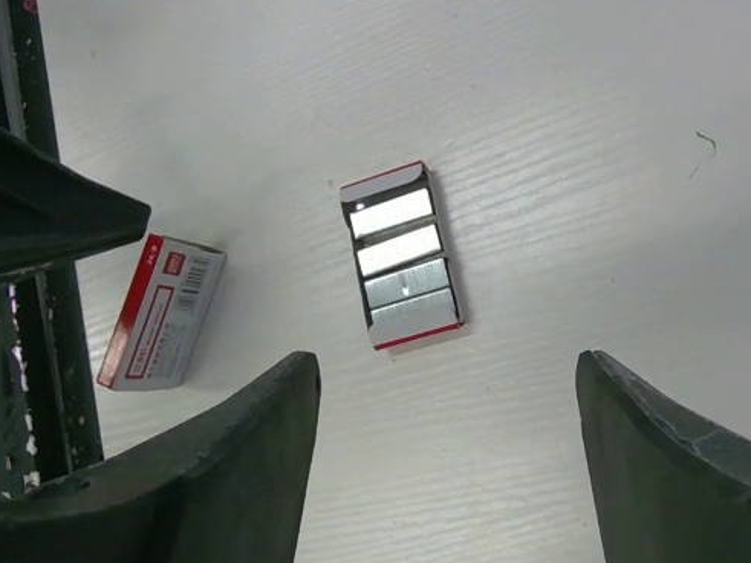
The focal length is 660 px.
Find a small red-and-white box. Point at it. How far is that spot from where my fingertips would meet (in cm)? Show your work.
Where the fingertips would meet: pixel (447, 362), depth ~ 15.0 cm
Small red-and-white box: pixel (179, 266), depth ~ 28.7 cm
Ahead = object depth - fingertip depth = 28.7 - 15.0 = 13.7 cm
Right of the fingertips ~ -11.8 cm
Down from the fingertips ~ -2.6 cm
Total distance = sqrt(ahead**2 + right**2 + down**2) = sqrt(13.7**2 + (-11.8)**2 + (-2.6)**2) = 18.3 cm
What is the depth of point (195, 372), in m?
0.310
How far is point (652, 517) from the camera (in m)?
0.095
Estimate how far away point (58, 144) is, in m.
0.352
